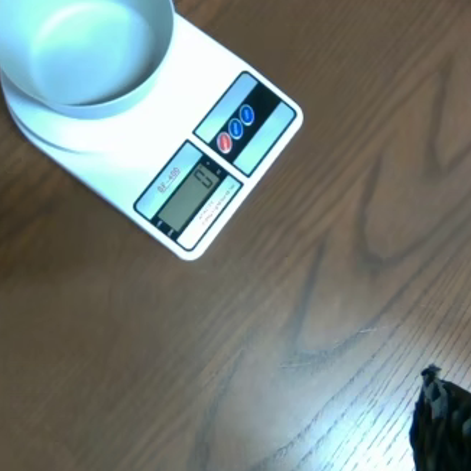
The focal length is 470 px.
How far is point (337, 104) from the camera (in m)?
0.39
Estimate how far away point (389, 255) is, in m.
0.37
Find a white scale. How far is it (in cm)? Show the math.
Pixel: (174, 159)
Opposite edges: (87, 184), (204, 33)
Size in pixels = sqrt((204 - 87)^2 + (184 - 33)^2) = 191 px
Physical size: about 15.2 cm
Distance from the camera = focal length * physical size / size in pixels = 470 * 15.2 / 191 = 37.4 cm
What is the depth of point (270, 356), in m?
0.35
